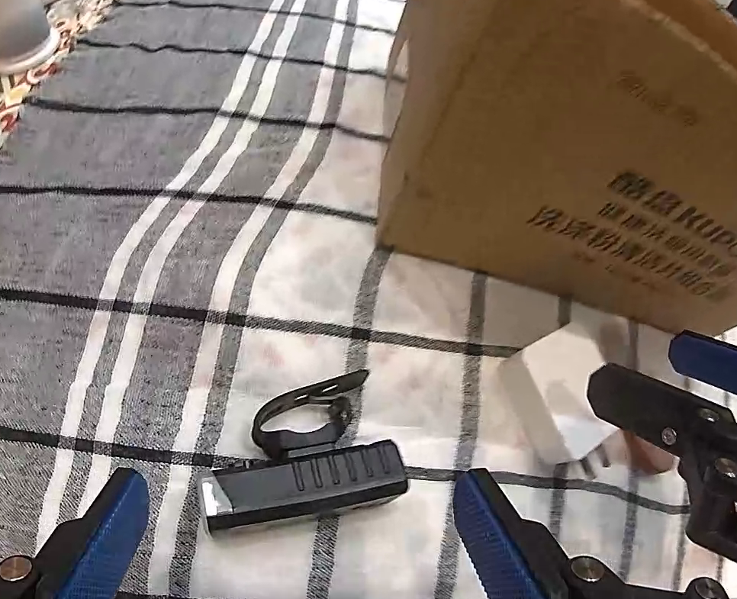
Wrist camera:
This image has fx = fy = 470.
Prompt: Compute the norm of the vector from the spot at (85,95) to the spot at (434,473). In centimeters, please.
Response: 26.9 centimeters

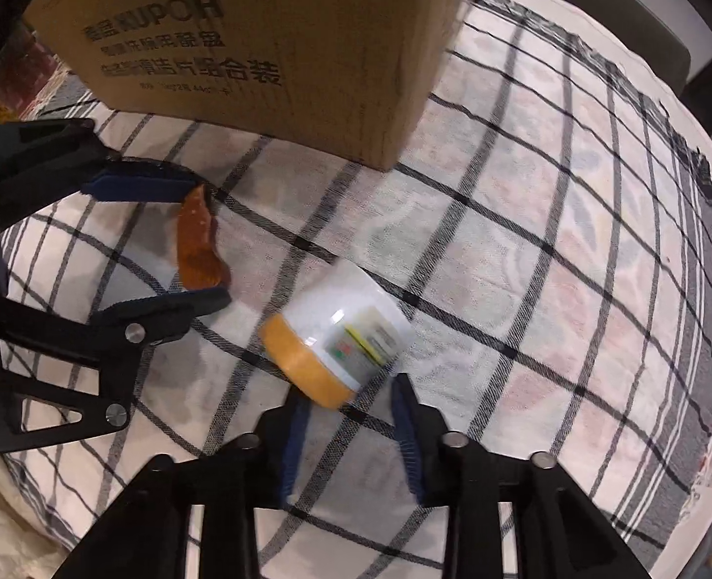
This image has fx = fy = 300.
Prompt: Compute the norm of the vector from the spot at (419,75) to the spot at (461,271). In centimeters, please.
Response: 8.6 centimeters

